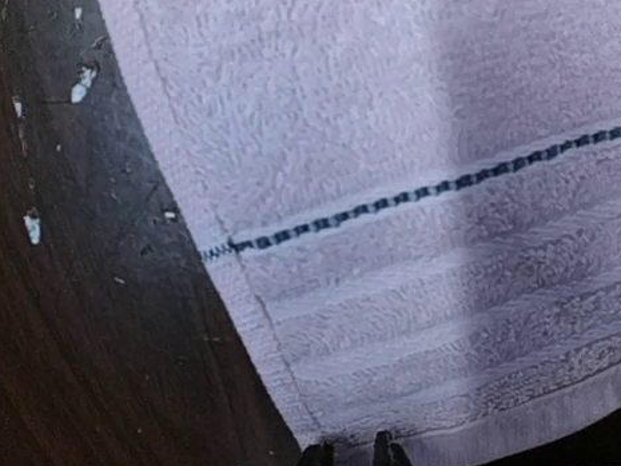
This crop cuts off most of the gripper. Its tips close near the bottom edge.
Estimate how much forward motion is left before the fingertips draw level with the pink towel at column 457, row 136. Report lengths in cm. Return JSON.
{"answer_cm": 1.4}

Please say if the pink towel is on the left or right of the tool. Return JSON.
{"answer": "right"}

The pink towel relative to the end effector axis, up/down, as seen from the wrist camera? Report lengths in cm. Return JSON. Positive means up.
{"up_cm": 7.0}

